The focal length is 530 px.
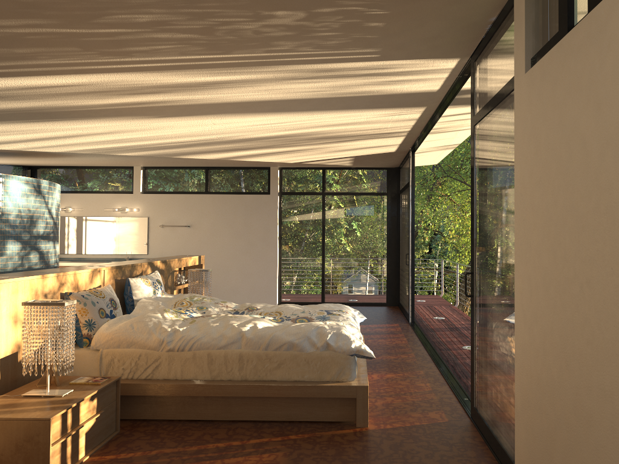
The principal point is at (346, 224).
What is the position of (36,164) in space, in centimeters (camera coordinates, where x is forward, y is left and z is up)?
(874, 507, 97)

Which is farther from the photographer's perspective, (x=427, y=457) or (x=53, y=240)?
(x=53, y=240)

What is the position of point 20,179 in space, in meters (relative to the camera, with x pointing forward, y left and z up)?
(4.52, 2.77, 0.38)

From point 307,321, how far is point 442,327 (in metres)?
3.62

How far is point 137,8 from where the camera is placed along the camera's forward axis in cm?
228

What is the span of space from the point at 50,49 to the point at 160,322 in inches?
76.1

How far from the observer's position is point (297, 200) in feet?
31.6

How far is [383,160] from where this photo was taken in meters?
8.41

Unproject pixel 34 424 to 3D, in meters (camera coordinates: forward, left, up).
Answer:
(2.58, 1.51, -0.97)

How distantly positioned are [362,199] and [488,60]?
6425mm

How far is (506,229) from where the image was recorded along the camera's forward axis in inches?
111

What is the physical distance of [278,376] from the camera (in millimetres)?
3554

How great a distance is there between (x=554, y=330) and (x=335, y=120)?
3.41 m

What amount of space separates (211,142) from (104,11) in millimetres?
2928

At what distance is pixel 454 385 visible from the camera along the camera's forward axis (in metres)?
4.39

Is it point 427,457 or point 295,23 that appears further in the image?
point 427,457

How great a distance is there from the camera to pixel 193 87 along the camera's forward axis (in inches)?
136

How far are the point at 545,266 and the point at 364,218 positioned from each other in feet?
24.5

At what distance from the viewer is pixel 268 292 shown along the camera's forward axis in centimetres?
948

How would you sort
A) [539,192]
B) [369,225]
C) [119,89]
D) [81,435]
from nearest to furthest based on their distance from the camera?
1. [539,192]
2. [81,435]
3. [119,89]
4. [369,225]

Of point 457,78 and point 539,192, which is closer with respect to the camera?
point 539,192

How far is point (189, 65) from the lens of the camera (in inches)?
120

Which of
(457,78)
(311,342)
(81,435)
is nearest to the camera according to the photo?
(81,435)
